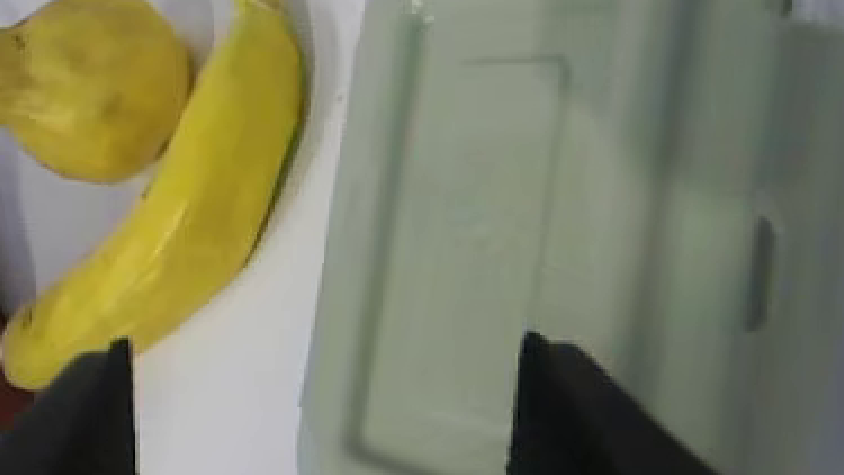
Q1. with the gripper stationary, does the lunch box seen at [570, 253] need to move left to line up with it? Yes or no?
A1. Yes.

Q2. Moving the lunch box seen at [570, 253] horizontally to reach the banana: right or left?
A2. Left.

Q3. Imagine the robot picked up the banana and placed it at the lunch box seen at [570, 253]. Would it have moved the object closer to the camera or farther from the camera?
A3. Closer.

